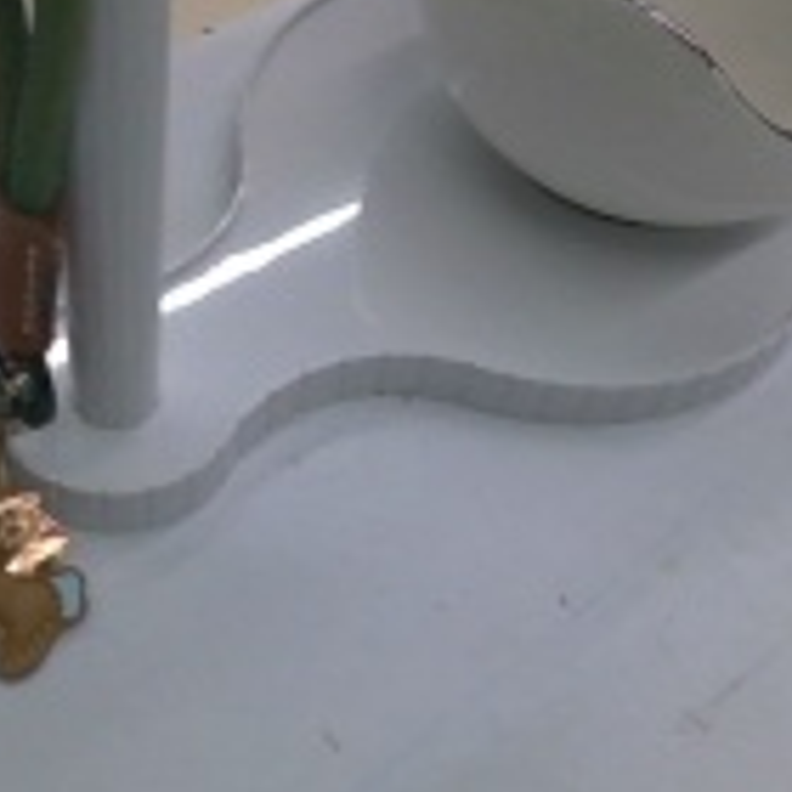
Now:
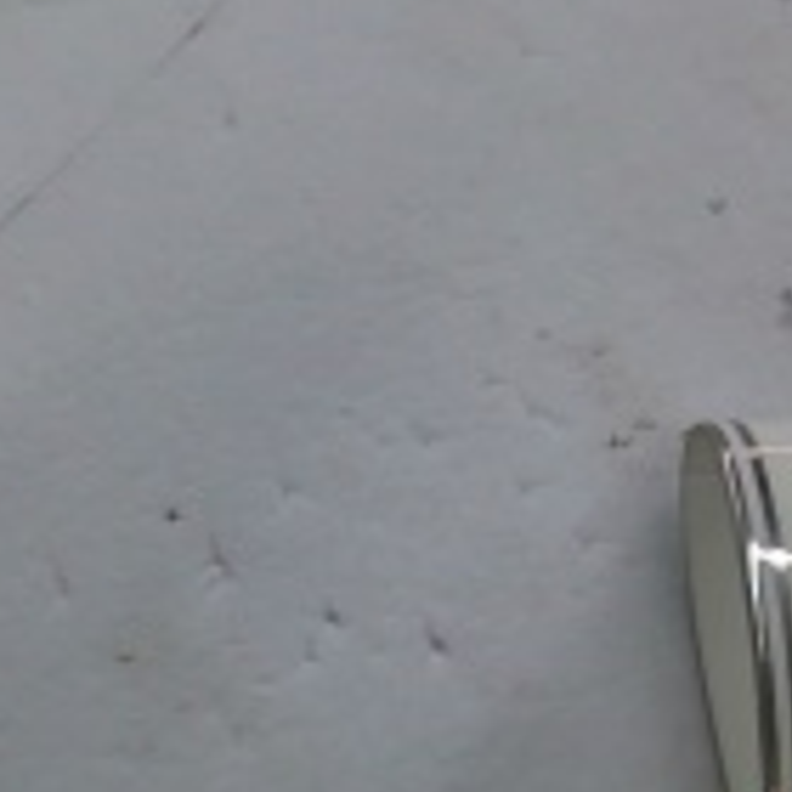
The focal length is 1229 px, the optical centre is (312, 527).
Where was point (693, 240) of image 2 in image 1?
out of view
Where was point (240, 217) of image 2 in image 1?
out of view
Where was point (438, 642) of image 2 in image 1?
out of view
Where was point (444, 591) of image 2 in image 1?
out of view
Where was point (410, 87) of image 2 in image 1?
out of view
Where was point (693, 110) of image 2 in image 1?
out of view
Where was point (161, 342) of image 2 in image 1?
out of view
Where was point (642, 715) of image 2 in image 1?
out of view
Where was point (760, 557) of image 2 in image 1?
out of view
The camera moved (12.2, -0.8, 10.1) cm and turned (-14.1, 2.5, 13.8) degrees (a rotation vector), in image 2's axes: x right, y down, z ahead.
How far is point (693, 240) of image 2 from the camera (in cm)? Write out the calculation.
In image 1: out of view, so can't triangulate
Depth by eye ~ 18.1 cm
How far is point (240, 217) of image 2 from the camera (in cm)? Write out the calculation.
In image 1: out of view, so can't triangulate
Depth by eye ~ 17.8 cm
